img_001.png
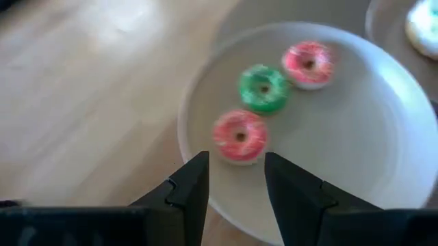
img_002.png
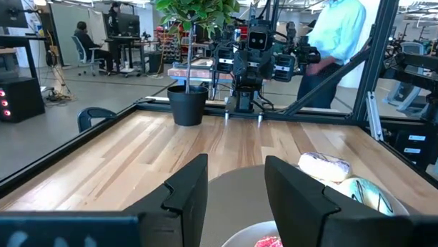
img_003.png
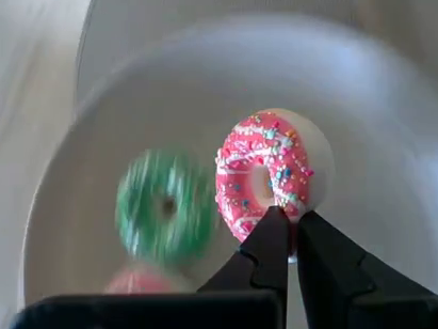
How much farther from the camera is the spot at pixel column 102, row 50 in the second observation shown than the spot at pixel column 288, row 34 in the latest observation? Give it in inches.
175.4 inches
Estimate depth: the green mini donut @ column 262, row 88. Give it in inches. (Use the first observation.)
Roughly 8.4 inches
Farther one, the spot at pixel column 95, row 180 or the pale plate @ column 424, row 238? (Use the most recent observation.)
The spot at pixel column 95, row 180
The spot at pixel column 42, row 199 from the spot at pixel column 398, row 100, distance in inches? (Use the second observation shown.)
Roughly 114.6 inches
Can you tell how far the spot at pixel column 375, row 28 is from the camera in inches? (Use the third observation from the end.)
Roughly 9.6 inches
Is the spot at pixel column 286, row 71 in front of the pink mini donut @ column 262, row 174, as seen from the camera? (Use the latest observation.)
No
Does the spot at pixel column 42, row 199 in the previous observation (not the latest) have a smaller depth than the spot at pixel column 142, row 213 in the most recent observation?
No
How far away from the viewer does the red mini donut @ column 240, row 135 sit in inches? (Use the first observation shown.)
Roughly 7.8 inches
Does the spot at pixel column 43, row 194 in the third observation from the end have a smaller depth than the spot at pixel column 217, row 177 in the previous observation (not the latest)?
Yes
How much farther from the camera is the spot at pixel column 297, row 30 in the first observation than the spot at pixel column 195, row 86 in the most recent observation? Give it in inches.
2.2 inches
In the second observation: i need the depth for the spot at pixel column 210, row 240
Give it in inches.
Roughly 11.9 inches
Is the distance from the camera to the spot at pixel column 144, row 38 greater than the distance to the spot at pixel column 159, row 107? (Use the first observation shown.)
Yes
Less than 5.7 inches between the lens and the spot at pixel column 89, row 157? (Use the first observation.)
No
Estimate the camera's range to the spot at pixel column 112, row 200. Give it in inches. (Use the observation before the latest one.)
Roughly 14.8 inches
